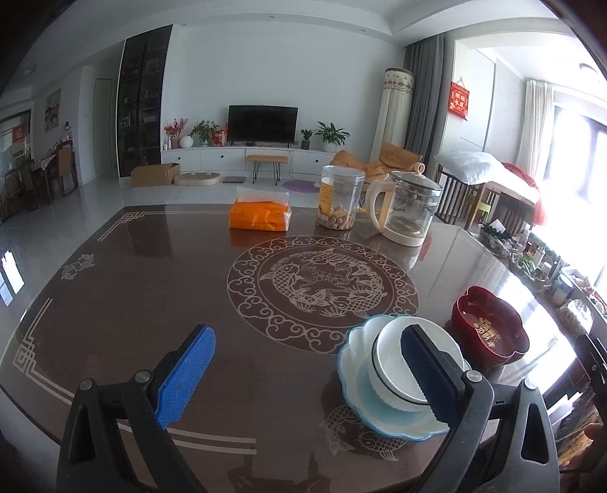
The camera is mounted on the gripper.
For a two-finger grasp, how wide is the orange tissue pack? approx. 95 mm
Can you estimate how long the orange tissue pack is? approx. 144 mm
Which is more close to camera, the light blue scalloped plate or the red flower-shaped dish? the light blue scalloped plate
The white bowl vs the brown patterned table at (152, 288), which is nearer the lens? the white bowl
